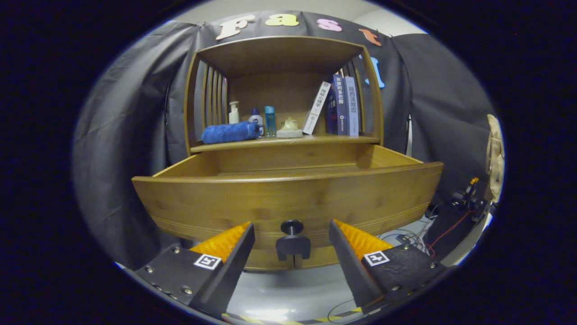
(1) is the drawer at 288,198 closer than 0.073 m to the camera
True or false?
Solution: False.
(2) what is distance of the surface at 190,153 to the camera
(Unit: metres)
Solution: 0.326 m.
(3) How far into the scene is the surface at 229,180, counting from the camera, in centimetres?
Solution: 13.6 cm.
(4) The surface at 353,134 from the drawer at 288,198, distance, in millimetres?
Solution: 421 mm.
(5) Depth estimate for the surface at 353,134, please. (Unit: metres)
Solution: 0.464 m.
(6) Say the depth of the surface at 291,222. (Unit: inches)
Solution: 5.8 in.
